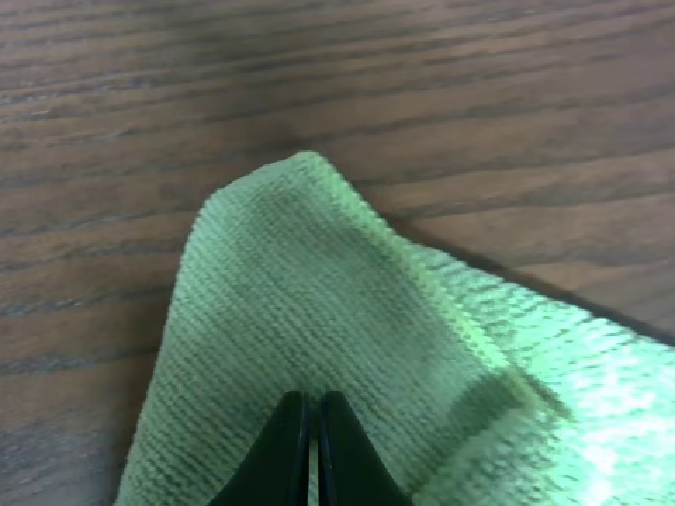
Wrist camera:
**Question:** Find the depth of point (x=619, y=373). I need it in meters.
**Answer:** ~0.114 meters.

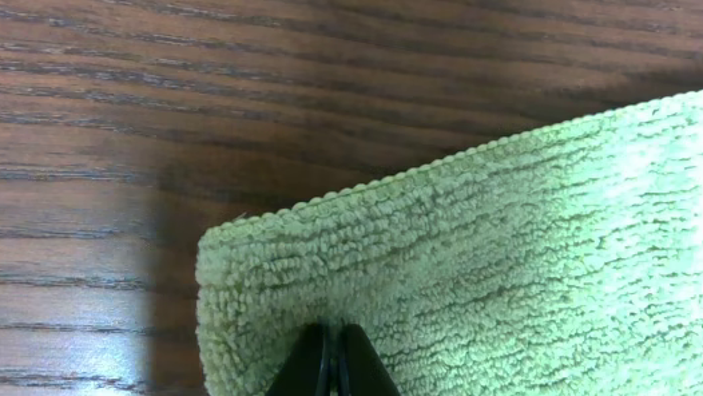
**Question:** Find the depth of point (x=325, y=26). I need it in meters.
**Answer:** ~0.093 meters.

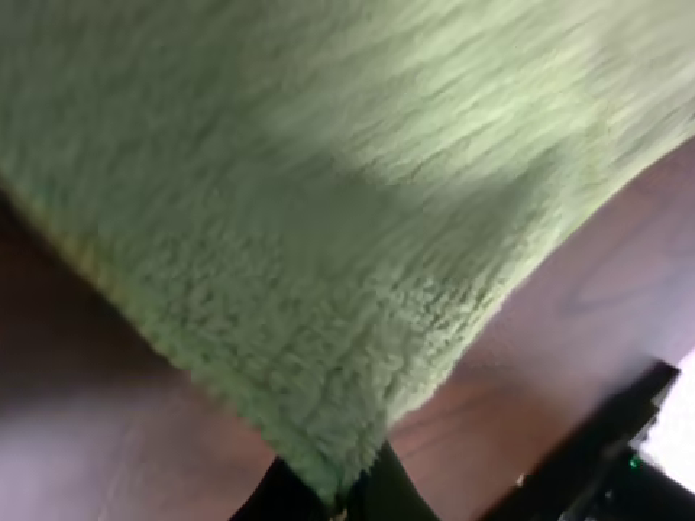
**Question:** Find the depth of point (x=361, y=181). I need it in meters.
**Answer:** ~0.109 meters.

